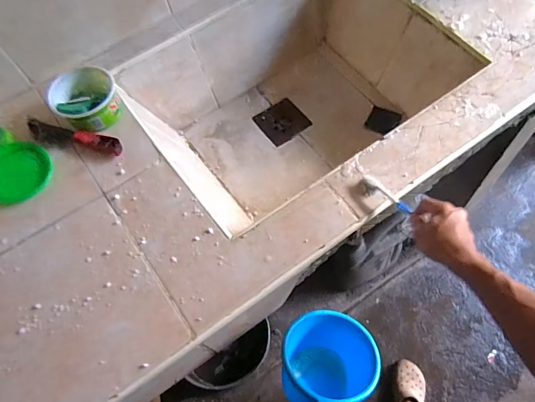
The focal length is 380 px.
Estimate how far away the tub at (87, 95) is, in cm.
67.1
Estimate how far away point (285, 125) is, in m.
0.891
